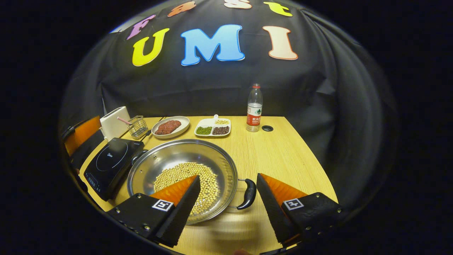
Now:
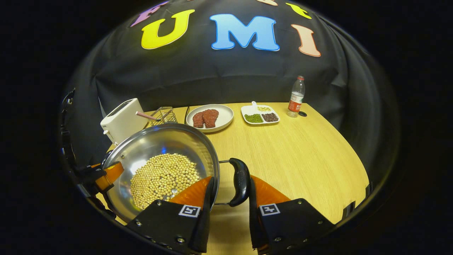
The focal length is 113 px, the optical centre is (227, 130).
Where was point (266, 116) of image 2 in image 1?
[218, 129]
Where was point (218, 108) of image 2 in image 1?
[181, 120]
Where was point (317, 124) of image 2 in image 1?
[281, 140]
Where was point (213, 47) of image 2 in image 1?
[182, 63]
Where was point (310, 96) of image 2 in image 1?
[289, 108]
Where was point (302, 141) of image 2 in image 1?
[241, 158]
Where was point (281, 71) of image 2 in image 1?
[248, 82]
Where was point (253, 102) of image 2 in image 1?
[215, 116]
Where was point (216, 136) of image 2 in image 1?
[166, 142]
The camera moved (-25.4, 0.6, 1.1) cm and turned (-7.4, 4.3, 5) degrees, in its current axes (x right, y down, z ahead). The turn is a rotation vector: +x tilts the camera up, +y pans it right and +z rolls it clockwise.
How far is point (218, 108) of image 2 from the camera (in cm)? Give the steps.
In image 1: (181, 120)
Lens distortion: small
Corrected for the turn = (181, 120) rotated by (7.4, -4.3, -5) degrees = (168, 109)
Disparity in x = 168 - 218 = -50 px
Pixels from centre = 168 - 227 = -59 px
Depth = (focal length × move right - pixels from centre × move ahead) / disparity = (113 × (-25.4) - (-59) × 1.1) / (-50) = (-2870.2 - (-64.9)) / (-50) = -2805.3 / (-50) = 56.1 cm
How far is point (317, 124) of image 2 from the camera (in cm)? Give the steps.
In image 1: (281, 140)
Lens distortion: too large to triangulate
Depth ≈ 42.7 cm
